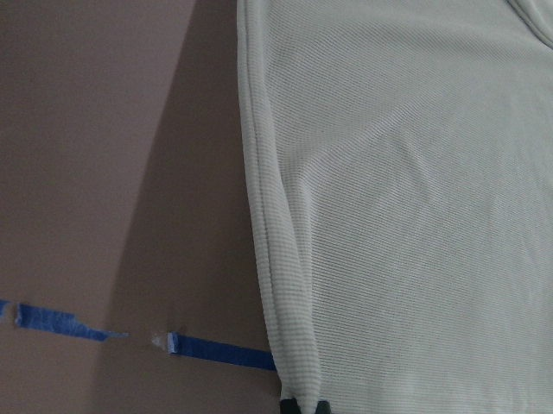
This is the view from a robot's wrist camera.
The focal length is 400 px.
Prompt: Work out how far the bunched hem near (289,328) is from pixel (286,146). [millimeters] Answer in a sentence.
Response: A straight line from the bunched hem near (289,328) to pixel (286,146) would be 121 mm long.

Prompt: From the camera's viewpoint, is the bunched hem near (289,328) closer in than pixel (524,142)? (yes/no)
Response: Yes.

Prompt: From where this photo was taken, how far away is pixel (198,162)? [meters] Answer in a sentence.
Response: The distance between the lens and pixel (198,162) is 0.221 m.

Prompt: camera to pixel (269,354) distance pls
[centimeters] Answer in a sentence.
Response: The range from the camera to pixel (269,354) is 23.6 cm.

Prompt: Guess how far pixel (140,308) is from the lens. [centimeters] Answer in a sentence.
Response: Pixel (140,308) appears at a camera distance of 20.4 cm.

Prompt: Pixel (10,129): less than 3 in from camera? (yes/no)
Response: No.

